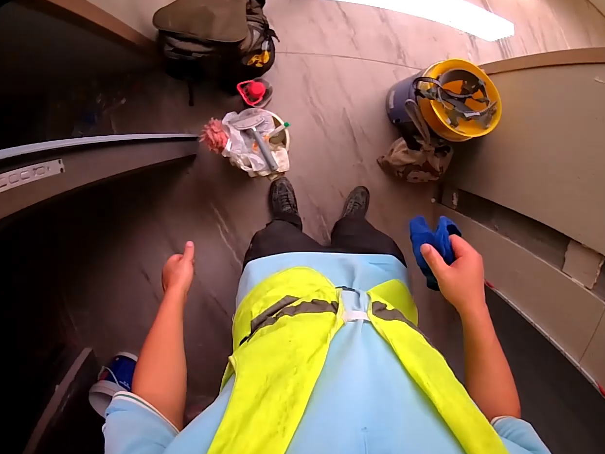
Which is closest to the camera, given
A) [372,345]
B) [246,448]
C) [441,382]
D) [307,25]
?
[246,448]

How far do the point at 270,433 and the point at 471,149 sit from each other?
120.5 cm

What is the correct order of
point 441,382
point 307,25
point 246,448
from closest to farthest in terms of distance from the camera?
point 246,448
point 441,382
point 307,25

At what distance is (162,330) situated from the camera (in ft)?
1.345

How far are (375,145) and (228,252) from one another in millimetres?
774

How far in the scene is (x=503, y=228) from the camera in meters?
0.875

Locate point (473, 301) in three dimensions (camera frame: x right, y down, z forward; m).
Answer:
(0.246, 0.102, 0.367)

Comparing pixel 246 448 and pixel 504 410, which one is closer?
pixel 246 448

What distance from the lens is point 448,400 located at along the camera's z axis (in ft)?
0.711

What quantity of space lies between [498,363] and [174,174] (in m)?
1.213

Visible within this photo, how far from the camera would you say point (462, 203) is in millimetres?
1115

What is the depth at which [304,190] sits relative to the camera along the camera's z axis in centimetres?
124.7

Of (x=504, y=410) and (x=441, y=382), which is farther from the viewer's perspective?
(x=504, y=410)

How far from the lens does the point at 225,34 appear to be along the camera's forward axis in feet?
2.278

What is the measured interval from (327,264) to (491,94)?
708mm

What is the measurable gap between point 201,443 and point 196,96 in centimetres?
119.8

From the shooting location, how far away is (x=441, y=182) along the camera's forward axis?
4.023ft

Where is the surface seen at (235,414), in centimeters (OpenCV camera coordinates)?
(-5.7, 15.3, 20.7)

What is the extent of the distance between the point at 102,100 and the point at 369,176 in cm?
120.6

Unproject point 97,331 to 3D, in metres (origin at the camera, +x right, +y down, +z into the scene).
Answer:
(-1.098, 0.513, 1.235)

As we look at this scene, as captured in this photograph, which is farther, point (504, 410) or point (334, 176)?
point (334, 176)

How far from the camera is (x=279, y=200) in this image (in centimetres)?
119.5

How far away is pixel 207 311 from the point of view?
49.15 inches
